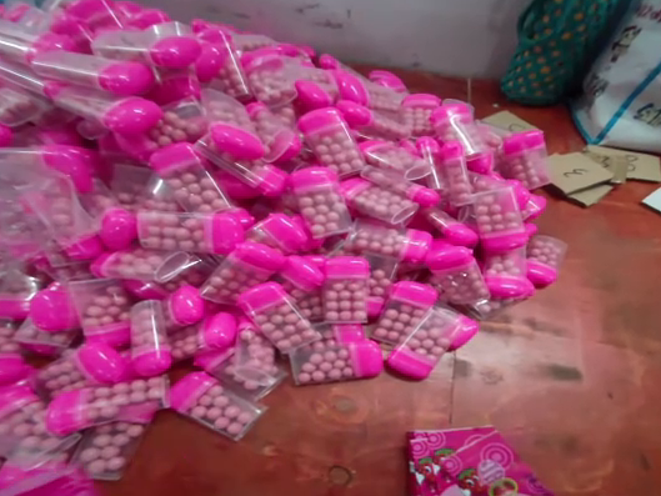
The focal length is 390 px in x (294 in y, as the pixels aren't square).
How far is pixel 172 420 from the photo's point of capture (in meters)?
0.283

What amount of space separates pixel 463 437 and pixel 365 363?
10.1cm

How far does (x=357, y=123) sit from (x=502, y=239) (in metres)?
0.181

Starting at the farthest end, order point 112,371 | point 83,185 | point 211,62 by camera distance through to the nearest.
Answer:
point 211,62, point 83,185, point 112,371

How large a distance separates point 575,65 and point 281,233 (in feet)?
1.646

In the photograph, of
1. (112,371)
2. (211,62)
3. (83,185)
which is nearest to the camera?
(112,371)

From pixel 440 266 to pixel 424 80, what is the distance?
1.554 ft

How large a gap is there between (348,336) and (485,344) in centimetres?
12.1

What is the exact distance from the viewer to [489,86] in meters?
0.605

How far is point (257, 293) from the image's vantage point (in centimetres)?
30.5

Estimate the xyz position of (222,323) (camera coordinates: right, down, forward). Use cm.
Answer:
(-8.1, 7.8, 30.3)

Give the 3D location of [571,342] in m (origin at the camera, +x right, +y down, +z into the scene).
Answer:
(0.216, 0.112, 0.314)

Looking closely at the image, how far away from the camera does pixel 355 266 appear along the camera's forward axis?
1.053 ft

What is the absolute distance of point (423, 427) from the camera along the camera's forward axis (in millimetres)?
270

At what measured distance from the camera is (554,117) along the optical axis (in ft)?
1.813

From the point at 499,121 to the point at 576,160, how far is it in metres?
0.130

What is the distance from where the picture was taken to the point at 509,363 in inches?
11.89

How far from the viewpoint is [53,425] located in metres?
0.252

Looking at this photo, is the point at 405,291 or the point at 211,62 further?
the point at 211,62

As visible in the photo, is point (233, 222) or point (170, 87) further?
point (170, 87)

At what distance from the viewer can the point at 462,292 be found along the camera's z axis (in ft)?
1.065

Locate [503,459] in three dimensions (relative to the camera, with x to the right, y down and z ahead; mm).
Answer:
(121, 198, 237)
